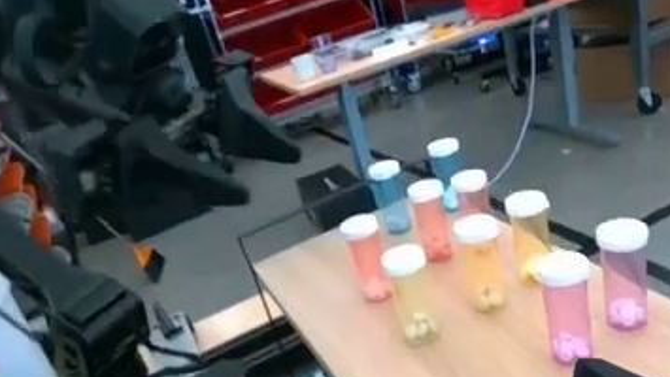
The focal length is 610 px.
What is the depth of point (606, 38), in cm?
322.3
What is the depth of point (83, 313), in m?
0.570
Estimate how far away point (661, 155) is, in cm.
275.8
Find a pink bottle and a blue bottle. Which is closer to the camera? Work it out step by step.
Pink bottle: at (623, 230), depth ≈ 33.1 cm
Blue bottle: at (389, 191), depth ≈ 52.2 cm
Comparison: 33.1 < 52.2
Answer: pink bottle
